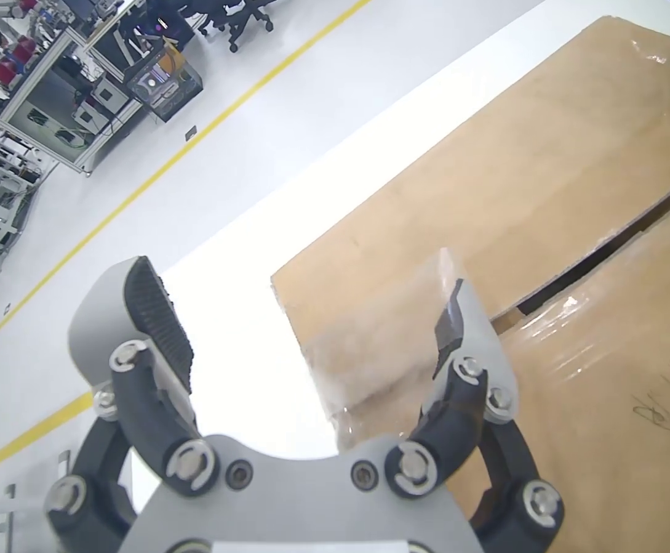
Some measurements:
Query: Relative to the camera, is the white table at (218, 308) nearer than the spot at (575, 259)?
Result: No
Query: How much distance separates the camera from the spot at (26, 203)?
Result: 11.3 ft.
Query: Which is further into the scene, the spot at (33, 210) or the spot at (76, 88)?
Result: The spot at (33, 210), I'd say.
